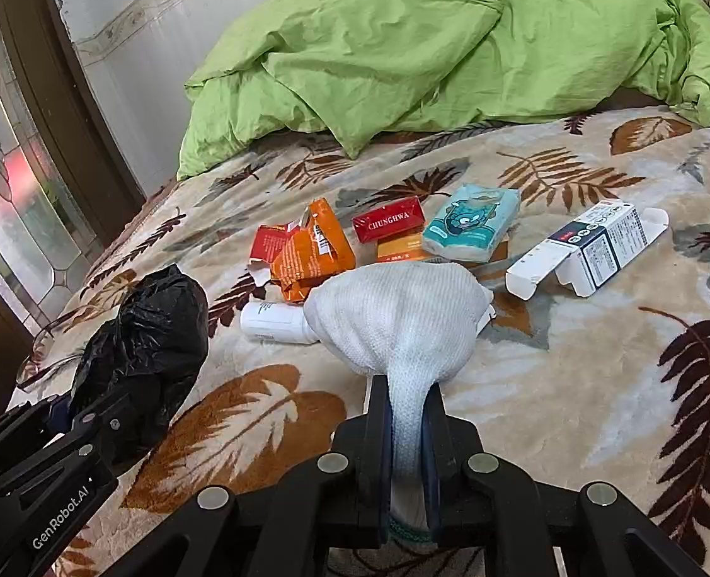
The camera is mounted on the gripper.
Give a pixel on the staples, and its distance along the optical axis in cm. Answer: I don't see the staples anywhere in the frame.
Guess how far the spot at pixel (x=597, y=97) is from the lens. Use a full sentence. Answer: The camera is separated from the spot at pixel (x=597, y=97) by 43.5 cm.
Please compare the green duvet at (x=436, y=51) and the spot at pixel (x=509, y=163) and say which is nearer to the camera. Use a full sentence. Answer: In the comparison between the green duvet at (x=436, y=51) and the spot at pixel (x=509, y=163), the closer to the camera is the spot at pixel (x=509, y=163).
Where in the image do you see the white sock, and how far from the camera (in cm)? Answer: (x=399, y=315), 11.8 cm
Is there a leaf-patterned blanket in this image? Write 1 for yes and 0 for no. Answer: 1
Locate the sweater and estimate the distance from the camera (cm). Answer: I'd need a view that shows the sweater, and this one doesn't.
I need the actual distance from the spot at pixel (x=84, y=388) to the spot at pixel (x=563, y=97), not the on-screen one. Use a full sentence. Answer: Between the spot at pixel (x=84, y=388) and the spot at pixel (x=563, y=97), the distance is 61.5 cm.
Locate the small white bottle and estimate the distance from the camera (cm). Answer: (x=273, y=322), 28.4 cm
